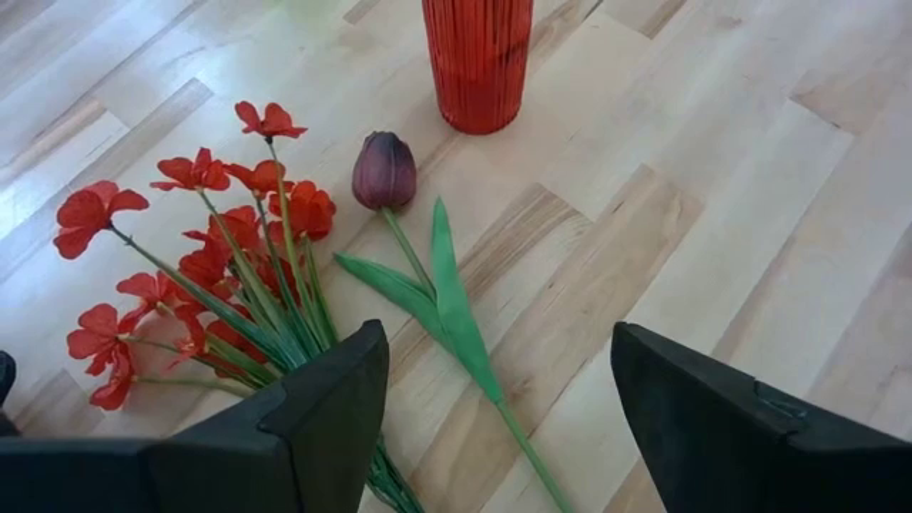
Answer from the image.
[request] Do you know how far the fingertips are from the red flower stem @ column 214, row 385?
[reply] Roughly 194mm.
[request] Lateral offset direction of the dark purple tulip bud @ column 385, row 177 relative to the TCP: left or right?
[reply] Left, as far as I can tell.
[request] In this image, is the thin green stem @ column 515, row 426 less than 54mm from the tips of the fingers?
[reply] No
[request] Along the approach direction, how far is the dark purple tulip bud @ column 385, row 177 past the fingertips?
[reply] 147mm more.
